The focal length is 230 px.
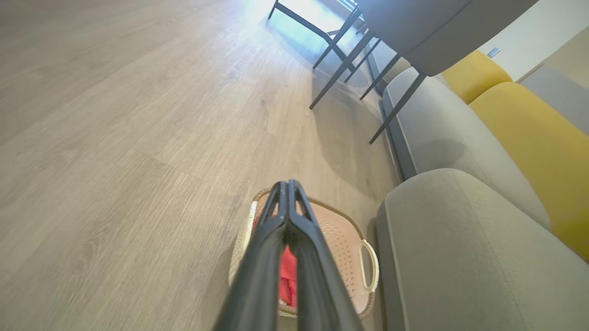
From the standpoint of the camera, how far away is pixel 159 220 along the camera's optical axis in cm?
47.8

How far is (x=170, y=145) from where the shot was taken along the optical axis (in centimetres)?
60.7

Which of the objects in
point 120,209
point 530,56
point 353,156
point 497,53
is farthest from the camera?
point 497,53

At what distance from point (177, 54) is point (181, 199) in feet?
2.02

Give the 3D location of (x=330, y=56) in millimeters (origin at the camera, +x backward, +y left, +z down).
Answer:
(-1707, -287, -773)

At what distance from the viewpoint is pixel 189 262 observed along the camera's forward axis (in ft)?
1.50

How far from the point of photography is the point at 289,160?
80.5 cm

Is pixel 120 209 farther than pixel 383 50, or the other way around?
pixel 383 50

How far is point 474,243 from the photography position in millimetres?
473

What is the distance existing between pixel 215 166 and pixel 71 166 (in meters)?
0.31

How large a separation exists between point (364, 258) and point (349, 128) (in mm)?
790

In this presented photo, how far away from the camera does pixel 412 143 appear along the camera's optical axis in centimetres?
114.8

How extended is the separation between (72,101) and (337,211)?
28.45 inches

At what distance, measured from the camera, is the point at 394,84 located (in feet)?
5.29

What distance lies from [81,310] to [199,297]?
0.609ft

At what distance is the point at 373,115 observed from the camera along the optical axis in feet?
4.83

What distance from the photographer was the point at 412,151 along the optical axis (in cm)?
112.1

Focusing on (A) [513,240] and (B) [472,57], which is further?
(B) [472,57]

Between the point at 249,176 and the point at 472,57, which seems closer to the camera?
the point at 249,176

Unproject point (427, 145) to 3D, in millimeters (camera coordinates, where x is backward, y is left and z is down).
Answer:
(-1055, -639, -53)

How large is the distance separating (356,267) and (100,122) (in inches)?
28.39

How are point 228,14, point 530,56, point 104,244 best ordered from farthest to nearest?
point 530,56 > point 228,14 > point 104,244

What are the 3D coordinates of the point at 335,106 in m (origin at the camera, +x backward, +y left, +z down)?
(-1.258, -0.239, -0.283)
